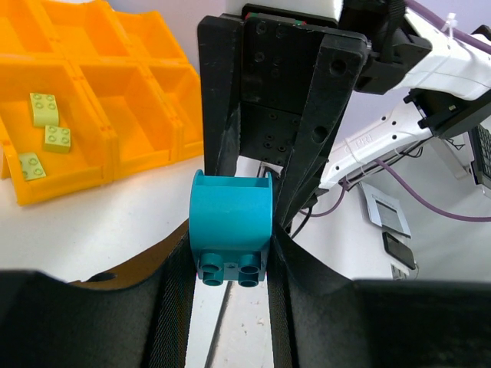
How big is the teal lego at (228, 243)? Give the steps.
Actual span ≈ 4.5 cm
Opposite edges: (226, 279), (233, 177)
Apparent span = √((233 − 226)² + (279 − 177)²) = 102 px
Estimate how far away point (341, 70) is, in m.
0.134
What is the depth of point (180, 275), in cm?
10.3
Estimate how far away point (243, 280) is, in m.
0.128
